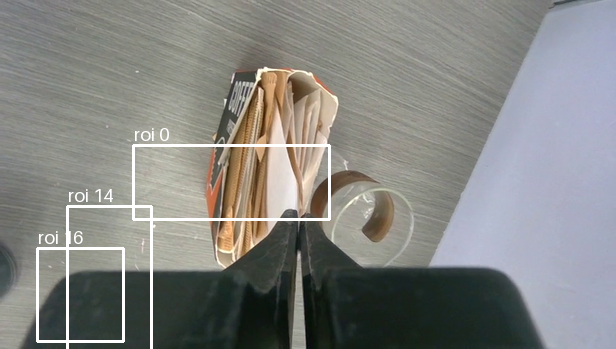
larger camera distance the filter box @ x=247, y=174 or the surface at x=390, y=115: The surface at x=390, y=115.
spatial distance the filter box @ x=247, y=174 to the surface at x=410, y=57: 26.3 cm.
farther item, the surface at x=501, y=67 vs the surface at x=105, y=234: The surface at x=501, y=67.
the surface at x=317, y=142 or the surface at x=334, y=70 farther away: The surface at x=334, y=70.
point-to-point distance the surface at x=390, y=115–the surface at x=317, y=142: 18.9 cm.
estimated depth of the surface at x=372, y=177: 39.1 cm.
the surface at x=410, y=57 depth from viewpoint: 36.1 cm.
